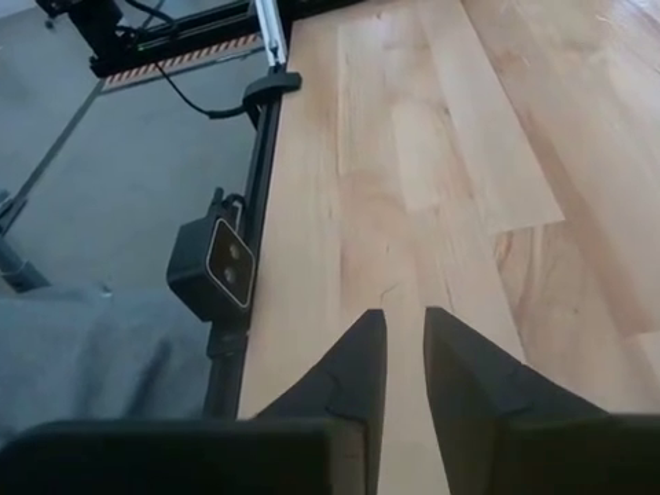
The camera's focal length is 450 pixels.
Input: Please give distance of the spot at [101, 72] from the spot at [36, 473]. Report lengths in centimetres.
Output: 69.6 cm
Input: If I'm looking through this camera, how far away is the spot at [10, 333] in centimetres?
Output: 53.4 cm
Input: The spot at [36, 473] — depth in centimetres?
Output: 3.8 cm
Input: Does the camera see the spot at [120, 396] at a greater distance than the spot at [469, 200]? Answer yes or no.
Output: yes
Input: From this vantage point, how far off is the spot at [124, 266] in centimetres?
Output: 165.3 cm
Input: Which one is more in the foreground, the spot at [101, 72] or the spot at [261, 190]?
Output: the spot at [261, 190]
Input: Any idea how far the spot at [10, 333] is from the spot at [120, 396] in centimetres?
Output: 15.1 cm
